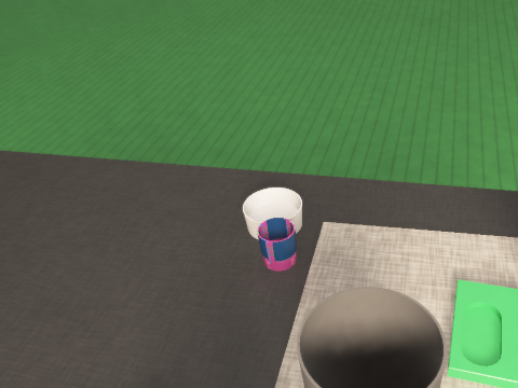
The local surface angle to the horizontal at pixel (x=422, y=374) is 87°.
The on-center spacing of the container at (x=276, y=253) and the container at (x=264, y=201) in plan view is 51 millimetres.
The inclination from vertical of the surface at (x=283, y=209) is 89°.
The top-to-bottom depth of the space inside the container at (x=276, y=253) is 32 millimetres.
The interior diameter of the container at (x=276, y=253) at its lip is 30 millimetres.
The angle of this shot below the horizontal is 35°.
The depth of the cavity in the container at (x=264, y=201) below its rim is 17 millimetres.
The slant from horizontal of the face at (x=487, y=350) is 0°.
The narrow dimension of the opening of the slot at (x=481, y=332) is 27 millimetres.
